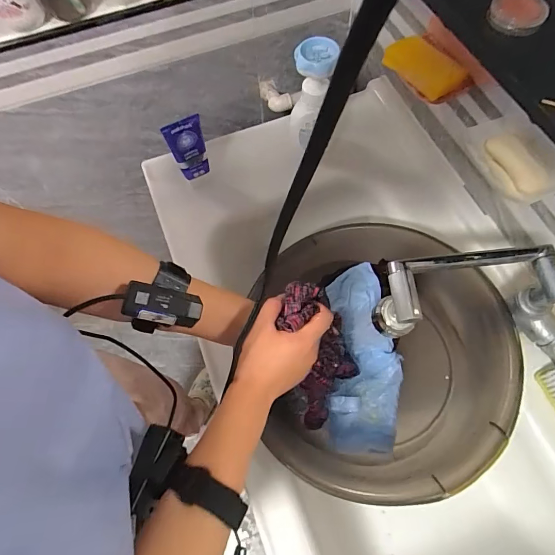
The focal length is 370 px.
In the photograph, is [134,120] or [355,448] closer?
[355,448]

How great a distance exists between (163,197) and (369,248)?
0.38 meters

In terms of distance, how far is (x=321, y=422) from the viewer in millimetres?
543

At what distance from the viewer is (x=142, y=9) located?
0.62 m

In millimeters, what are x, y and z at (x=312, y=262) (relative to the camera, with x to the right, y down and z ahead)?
(60, -26, 629)

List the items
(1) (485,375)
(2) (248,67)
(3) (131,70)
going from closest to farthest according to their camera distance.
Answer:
(1) (485,375) < (3) (131,70) < (2) (248,67)

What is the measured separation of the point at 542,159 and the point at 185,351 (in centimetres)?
124.6

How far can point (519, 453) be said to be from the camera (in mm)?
549

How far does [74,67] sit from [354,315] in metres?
0.65

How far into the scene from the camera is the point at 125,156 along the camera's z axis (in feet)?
2.76

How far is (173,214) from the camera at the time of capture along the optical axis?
68.7cm

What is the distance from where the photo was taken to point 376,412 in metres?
0.57

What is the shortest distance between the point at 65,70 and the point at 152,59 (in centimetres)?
15.1

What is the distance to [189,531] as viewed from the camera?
11.38 inches

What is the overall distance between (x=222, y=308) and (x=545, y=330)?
0.41m

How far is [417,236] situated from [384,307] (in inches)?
7.04

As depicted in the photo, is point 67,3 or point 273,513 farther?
point 67,3

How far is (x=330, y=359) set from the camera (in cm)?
47.2

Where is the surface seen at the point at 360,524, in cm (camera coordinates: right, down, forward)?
(13.5, 39.9, 60.2)

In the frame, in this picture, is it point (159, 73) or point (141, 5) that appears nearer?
point (141, 5)

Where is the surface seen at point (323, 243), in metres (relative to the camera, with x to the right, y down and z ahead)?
(0.077, -0.056, 0.608)

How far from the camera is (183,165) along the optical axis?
0.60m

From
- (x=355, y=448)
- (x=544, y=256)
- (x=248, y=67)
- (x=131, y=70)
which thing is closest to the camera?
(x=544, y=256)
